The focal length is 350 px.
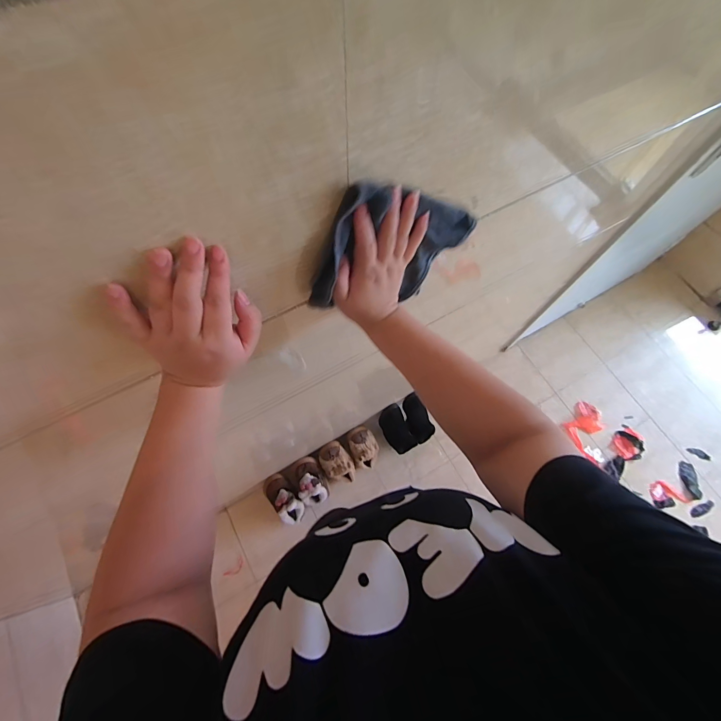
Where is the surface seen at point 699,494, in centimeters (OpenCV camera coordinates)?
(151.7, 59.9, 157.6)

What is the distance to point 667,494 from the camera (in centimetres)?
153.4

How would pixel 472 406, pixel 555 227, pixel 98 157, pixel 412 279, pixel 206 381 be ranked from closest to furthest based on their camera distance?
1. pixel 98 157
2. pixel 206 381
3. pixel 472 406
4. pixel 412 279
5. pixel 555 227

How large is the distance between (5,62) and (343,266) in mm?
267

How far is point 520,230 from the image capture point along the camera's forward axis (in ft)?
5.74

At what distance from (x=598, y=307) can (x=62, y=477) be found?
8.262ft

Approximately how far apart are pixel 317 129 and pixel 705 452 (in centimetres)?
220.9

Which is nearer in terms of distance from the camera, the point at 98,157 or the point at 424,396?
the point at 98,157

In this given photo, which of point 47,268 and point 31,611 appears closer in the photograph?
point 47,268

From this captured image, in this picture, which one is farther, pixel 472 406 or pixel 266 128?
pixel 472 406

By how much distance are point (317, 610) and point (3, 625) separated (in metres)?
1.47

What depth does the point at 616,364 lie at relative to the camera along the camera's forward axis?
168.4 centimetres

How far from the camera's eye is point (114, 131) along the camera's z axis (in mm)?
190

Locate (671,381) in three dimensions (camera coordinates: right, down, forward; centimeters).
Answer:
(147.4, 9.8, 166.8)

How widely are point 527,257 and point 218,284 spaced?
1827 millimetres

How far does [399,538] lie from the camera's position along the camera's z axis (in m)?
0.28

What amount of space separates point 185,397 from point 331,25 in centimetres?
31.8

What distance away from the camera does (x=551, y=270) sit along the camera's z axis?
1.49 metres

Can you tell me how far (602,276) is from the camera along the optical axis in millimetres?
1587

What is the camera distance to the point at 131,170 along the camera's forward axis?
0.21 m

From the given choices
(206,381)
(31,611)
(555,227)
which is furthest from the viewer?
(555,227)

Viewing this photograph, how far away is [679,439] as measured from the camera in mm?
1632

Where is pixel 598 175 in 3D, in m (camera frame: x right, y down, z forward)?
(1.306, -1.015, 1.933)
